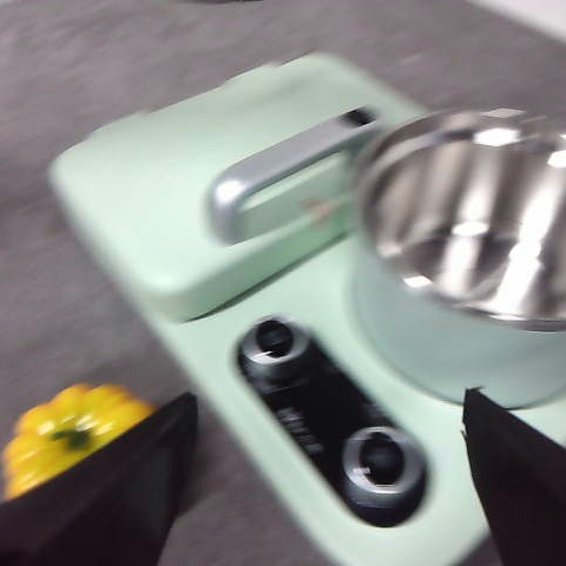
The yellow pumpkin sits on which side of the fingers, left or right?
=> left
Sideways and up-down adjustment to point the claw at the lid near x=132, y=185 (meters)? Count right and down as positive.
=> [-0.130, -0.004]
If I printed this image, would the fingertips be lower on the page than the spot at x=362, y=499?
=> no
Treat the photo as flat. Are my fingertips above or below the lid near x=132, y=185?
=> below
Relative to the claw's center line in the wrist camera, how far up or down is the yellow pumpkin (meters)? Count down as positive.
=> 0.105
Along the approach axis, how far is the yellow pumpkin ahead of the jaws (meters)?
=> 0.132
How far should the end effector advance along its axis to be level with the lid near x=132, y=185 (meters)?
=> 0.247
